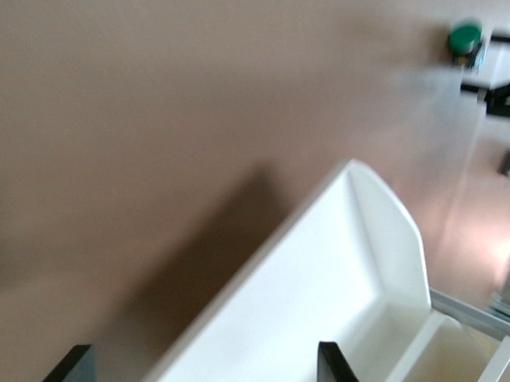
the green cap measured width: 37 millimetres
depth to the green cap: 495 millimetres
